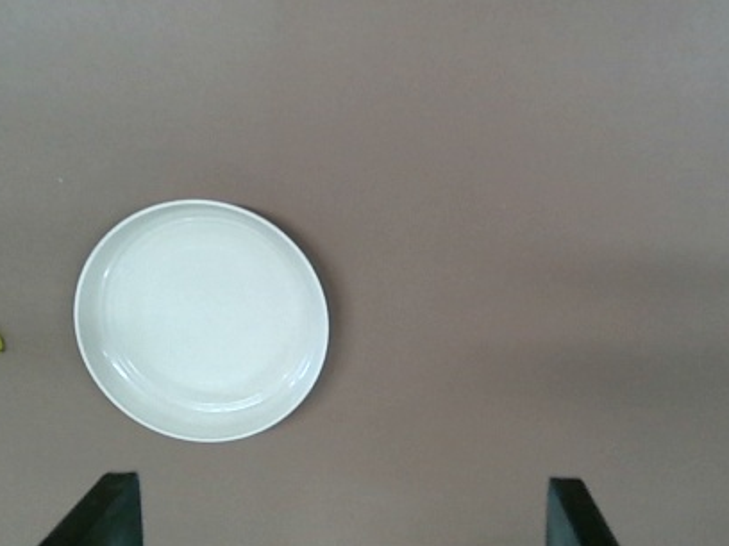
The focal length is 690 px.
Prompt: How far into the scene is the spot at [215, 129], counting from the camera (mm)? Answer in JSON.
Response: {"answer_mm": 532}

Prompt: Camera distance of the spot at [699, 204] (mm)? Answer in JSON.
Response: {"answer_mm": 531}

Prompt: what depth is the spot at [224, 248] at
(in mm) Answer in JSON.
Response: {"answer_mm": 553}

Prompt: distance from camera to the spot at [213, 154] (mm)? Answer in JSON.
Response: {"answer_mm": 537}

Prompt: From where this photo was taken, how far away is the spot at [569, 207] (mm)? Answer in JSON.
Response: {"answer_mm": 536}

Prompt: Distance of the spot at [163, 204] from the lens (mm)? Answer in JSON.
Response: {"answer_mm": 537}

